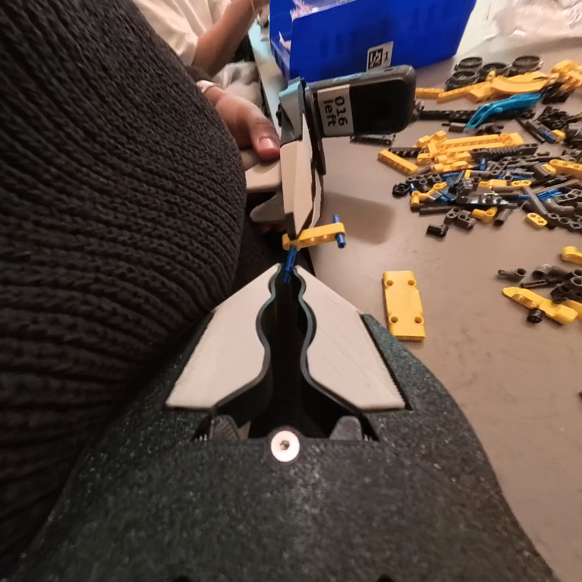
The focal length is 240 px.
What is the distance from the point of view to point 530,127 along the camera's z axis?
0.888ft

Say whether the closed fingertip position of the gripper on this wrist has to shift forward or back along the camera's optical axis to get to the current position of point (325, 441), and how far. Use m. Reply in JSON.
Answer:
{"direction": "back", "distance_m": 0.100}

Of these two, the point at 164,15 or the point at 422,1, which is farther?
the point at 164,15

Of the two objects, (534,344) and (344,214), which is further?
(344,214)

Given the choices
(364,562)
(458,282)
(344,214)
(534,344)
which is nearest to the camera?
(364,562)

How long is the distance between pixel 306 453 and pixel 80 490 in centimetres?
4.6

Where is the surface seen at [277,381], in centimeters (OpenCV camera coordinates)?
(-0.9, 6.1, 16.5)

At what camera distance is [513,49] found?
386mm

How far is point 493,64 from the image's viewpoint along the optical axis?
1.130 ft

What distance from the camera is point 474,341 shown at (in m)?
0.167

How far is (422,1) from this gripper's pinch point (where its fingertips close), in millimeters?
471

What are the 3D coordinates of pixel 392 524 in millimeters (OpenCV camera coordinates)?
(17, 40, 42)

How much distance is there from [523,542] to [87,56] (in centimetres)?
15.0

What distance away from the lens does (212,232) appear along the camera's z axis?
97 mm

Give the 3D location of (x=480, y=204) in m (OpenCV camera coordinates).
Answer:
(0.170, -0.077, 0.219)

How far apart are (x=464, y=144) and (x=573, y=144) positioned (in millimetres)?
96

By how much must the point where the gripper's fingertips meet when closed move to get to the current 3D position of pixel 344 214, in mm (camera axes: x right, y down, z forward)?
(56, -66, 104)

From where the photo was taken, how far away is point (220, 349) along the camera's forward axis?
80 mm

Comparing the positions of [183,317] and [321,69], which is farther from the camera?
[321,69]

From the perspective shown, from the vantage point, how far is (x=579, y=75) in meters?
0.289

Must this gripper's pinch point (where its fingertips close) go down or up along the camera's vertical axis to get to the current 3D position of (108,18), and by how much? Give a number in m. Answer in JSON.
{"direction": "up", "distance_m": 0.071}

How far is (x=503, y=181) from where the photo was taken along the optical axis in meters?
0.230

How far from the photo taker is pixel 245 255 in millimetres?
180

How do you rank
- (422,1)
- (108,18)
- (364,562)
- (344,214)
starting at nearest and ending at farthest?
(364,562) → (108,18) → (344,214) → (422,1)

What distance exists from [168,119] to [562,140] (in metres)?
0.379

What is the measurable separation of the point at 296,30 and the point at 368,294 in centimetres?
39.5
